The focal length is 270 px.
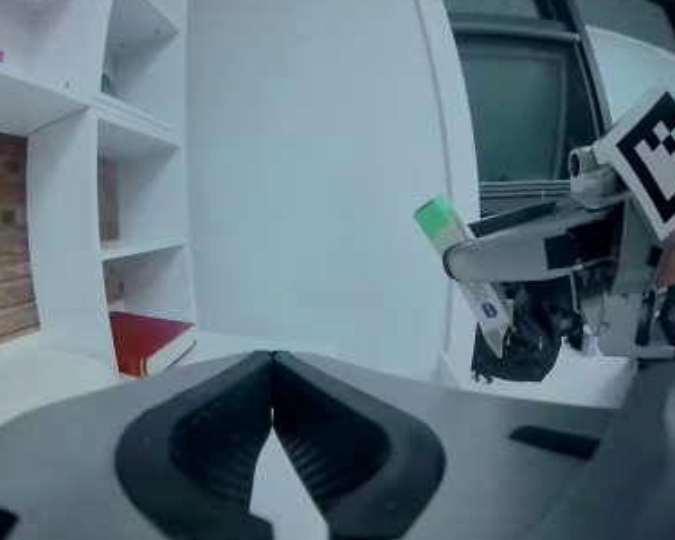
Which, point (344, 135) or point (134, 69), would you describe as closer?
point (134, 69)

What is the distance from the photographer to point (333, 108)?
2.686 feet

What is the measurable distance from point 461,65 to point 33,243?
5.841 ft

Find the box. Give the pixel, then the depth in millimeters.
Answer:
(440, 225), 201 millimeters

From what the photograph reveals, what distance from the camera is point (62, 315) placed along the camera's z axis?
0.351 m

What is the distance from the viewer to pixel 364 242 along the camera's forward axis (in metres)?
0.911

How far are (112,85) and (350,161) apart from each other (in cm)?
78.2

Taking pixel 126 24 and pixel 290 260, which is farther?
pixel 290 260

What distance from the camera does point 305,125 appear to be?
83.0cm

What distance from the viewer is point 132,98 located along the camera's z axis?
501 mm

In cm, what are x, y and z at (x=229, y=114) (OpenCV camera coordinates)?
(-37.5, -56.4, 82.2)

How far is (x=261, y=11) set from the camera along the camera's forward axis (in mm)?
731

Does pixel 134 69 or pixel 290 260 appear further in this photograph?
pixel 290 260

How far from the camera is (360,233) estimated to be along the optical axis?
904mm

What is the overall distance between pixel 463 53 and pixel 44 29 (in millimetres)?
1641

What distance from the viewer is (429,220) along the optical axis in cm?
20.4

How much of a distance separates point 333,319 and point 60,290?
800 mm

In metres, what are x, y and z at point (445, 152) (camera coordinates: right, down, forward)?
(0.371, -0.373, 0.848)
